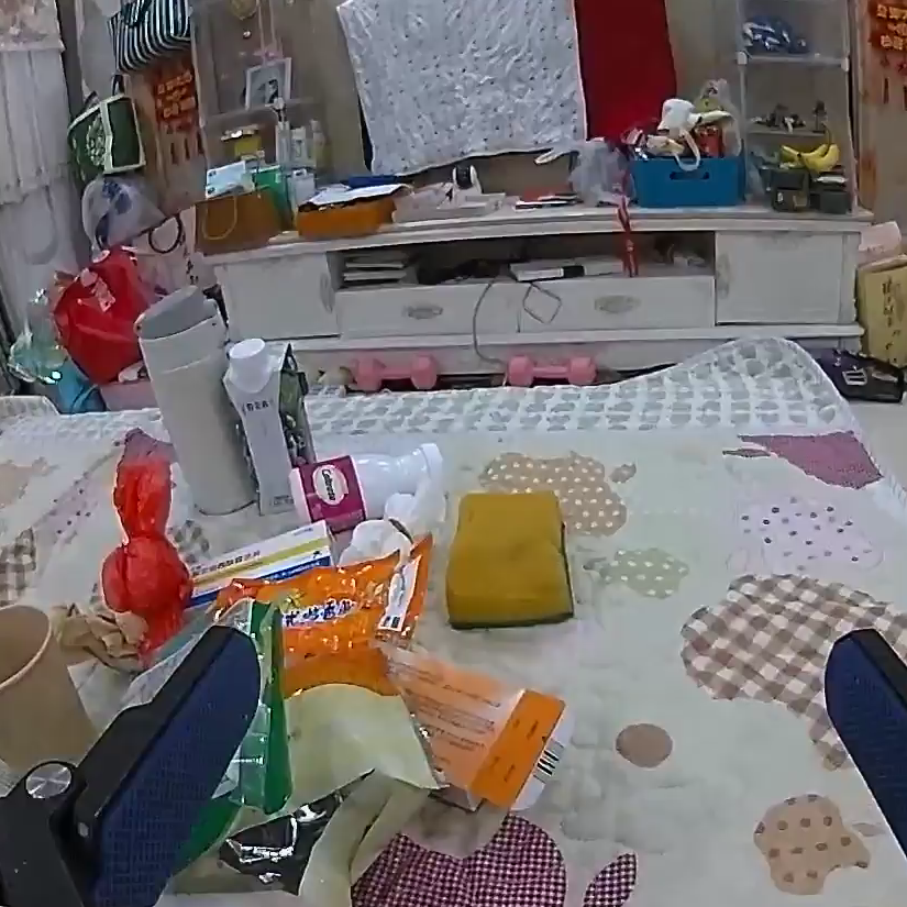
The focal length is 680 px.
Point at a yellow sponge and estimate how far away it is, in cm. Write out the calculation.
Location: (509, 549)
Edge pixels: (449, 560), (564, 558)
Apparent size = sqrt((564 - 449)^2 + (560 - 558)^2) = 115 px
Real size ≈ 6.2 cm
Depth = focal length * real size / apparent size = 680 * 6.2 / 115 = 36.7 cm
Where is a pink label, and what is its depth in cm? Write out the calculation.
Location: (332, 485)
Edge pixels: (321, 461), (336, 531)
Apparent size = sqrt((336 - 321)^2 + (531 - 461)^2) = 72 px
Real size ≈ 4.8 cm
Depth = focal length * real size / apparent size = 680 * 4.8 / 72 = 45.3 cm
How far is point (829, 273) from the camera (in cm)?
166.2
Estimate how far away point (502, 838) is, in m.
0.24
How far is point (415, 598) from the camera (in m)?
0.32
